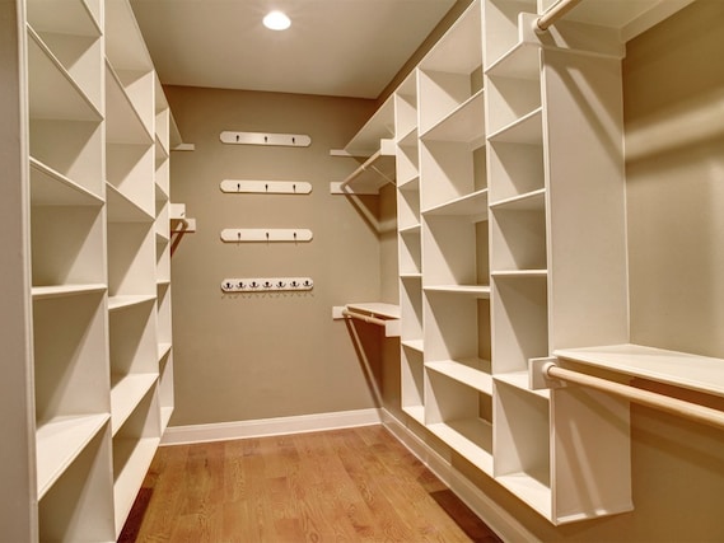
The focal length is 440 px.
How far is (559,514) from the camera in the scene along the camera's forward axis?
4.47ft

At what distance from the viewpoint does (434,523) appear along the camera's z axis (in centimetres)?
210

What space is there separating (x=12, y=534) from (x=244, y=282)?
2471 millimetres

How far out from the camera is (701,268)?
120cm

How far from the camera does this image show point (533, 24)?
4.37 ft

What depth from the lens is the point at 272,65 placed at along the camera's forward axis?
3014mm

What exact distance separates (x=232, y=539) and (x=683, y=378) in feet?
6.31

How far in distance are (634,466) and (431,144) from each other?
61.0 inches

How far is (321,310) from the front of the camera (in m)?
3.50

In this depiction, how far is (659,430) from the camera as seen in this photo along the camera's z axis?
1310mm

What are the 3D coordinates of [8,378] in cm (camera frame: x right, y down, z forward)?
(-73, 22, 90)

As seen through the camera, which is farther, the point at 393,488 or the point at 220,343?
the point at 220,343

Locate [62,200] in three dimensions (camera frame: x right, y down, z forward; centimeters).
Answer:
(-92, -22, 134)

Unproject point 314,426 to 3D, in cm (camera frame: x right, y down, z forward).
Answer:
(-37, 121, 343)

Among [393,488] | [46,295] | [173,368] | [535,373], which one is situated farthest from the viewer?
[173,368]

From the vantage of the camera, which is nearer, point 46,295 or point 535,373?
point 46,295

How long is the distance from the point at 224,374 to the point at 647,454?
272cm

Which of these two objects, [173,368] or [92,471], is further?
[173,368]

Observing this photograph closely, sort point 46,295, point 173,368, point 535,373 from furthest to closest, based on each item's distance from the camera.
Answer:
point 173,368 → point 535,373 → point 46,295

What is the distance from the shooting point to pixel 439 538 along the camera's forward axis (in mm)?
1979

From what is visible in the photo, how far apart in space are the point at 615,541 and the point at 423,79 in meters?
2.03

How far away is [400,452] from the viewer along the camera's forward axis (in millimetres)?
2974

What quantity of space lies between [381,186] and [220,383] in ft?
6.43
